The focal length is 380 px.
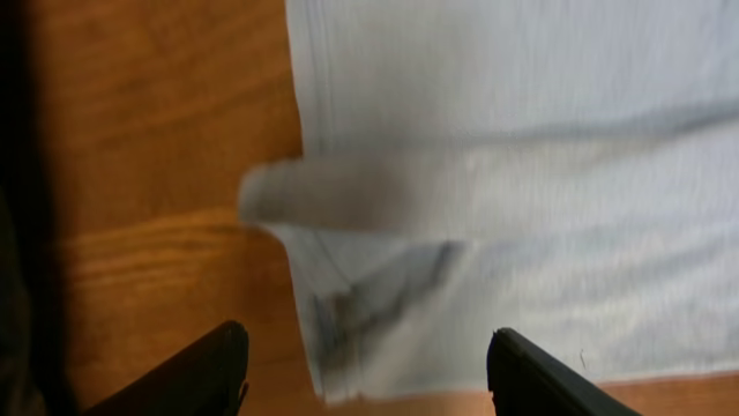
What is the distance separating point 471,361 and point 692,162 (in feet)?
0.395

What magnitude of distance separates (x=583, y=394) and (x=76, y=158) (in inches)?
8.18

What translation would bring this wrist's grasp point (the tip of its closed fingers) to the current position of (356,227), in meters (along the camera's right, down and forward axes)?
(-0.005, -0.026, 0.062)

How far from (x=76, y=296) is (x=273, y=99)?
0.139 metres

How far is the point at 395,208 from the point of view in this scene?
0.156 metres

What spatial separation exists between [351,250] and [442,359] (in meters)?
0.065

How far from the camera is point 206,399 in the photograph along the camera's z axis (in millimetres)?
74

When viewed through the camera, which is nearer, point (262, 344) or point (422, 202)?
point (422, 202)

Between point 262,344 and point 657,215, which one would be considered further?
point 262,344

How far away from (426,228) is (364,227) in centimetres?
2.6

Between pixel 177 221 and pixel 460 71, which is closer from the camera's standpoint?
pixel 460 71

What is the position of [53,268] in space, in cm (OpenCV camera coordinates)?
(-15.4, 2.9, 18.1)

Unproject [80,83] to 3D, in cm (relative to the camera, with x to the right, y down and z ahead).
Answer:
(-12.8, -5.5, 16.3)

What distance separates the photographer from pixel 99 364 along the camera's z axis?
0.188 m

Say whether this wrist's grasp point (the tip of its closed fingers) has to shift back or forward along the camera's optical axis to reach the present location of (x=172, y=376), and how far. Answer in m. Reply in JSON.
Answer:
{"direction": "back", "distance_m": 0.031}

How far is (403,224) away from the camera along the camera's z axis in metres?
0.157

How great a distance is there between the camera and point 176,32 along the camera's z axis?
0.155 metres

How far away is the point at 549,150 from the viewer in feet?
0.485

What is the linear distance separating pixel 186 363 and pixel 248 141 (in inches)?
4.33

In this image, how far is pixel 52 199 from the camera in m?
0.174

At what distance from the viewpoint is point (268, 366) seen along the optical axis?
180mm

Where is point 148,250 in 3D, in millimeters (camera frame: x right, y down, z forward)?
(-104, 19, 174)

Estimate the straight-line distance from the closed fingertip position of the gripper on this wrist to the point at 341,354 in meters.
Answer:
0.086

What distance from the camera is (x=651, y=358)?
0.160m

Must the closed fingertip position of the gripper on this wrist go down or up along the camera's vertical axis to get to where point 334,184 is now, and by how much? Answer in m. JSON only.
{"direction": "up", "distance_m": 0.044}
